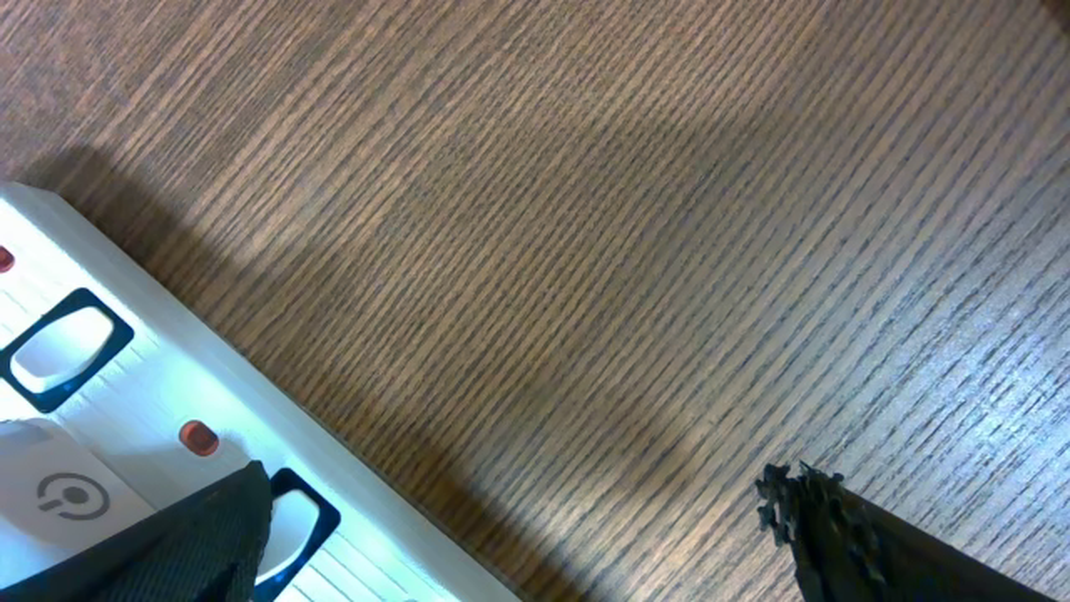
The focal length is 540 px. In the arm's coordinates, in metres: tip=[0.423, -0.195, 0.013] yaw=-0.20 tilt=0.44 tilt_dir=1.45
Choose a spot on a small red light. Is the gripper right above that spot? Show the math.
Small red light: at (198, 437)
Where the gripper would land: (533, 457)
Offset right in the picture ≈ -0.064 m
Offset up in the picture ≈ 0.007 m
Picture right, in the arm's axes = (cos(yaw), sin(yaw)) = (cos(-0.20), sin(-0.20)) = (0.980, -0.199)
Picture up, in the arm's axes = (-sin(yaw), cos(yaw)) = (0.199, 0.980)
Move = offset right · picture right + offset up · picture up = -0.064 · (0.980, -0.199) + 0.007 · (0.199, 0.980) = (-0.061, 0.020) m
Target = tip + move = (0.423, -0.195) + (-0.061, 0.020) = (0.362, -0.175) m
Distance to move = √((-0.061)² + 0.020²) = 0.064 m
Lined up (within 0.02 m)? 0.064 ≥ 0.02, so no
